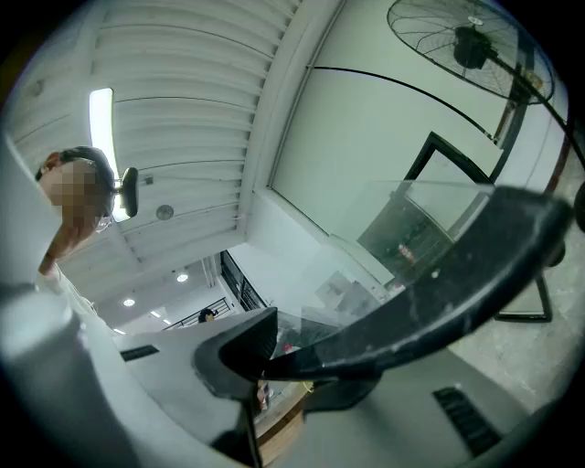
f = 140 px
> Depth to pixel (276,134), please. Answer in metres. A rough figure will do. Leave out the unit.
1.6
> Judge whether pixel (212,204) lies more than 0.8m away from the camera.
Yes.
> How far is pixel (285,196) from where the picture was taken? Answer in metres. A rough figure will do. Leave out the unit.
1.9
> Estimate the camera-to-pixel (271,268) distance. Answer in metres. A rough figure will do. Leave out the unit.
2.4
